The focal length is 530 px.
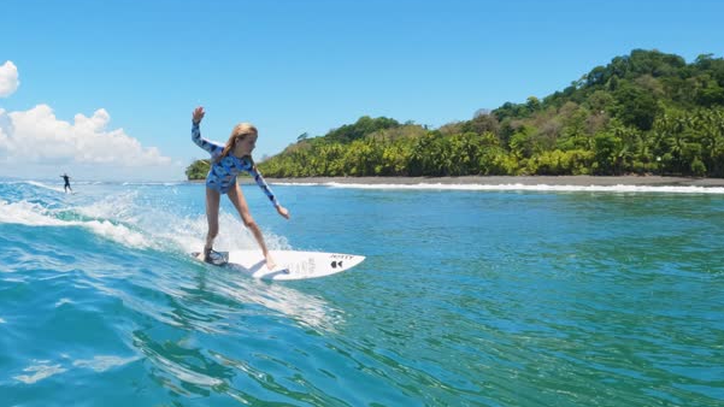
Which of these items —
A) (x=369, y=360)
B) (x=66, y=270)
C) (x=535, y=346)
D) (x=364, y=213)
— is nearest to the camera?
(x=369, y=360)

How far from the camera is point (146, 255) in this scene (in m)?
9.91

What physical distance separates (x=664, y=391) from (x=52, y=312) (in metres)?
5.83

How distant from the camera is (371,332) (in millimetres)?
6427

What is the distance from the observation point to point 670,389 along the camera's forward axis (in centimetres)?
501

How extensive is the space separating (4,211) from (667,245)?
18.4 meters

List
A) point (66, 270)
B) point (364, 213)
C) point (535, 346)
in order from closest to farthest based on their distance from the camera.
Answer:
point (535, 346) → point (66, 270) → point (364, 213)

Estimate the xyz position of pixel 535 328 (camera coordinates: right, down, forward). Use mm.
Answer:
(2232, 1605, 7001)

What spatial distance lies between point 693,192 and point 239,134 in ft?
191

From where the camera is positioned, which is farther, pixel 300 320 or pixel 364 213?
pixel 364 213

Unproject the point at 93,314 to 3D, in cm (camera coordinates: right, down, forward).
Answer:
(-266, 110, 521)

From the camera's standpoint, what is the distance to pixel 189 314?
19.9ft

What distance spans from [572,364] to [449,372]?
1.42 metres

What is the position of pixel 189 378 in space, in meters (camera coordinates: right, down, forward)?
(-1.32, 1.34, 4.07)

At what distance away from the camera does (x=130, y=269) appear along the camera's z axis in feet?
27.4

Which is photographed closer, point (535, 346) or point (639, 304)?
point (535, 346)

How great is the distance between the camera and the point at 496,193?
197 ft

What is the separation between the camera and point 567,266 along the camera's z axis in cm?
1196

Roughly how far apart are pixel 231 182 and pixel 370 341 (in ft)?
16.2

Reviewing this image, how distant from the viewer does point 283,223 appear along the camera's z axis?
24.5m

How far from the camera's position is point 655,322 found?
7.40 metres

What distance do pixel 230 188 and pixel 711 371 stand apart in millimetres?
7683

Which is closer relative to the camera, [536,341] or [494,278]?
[536,341]
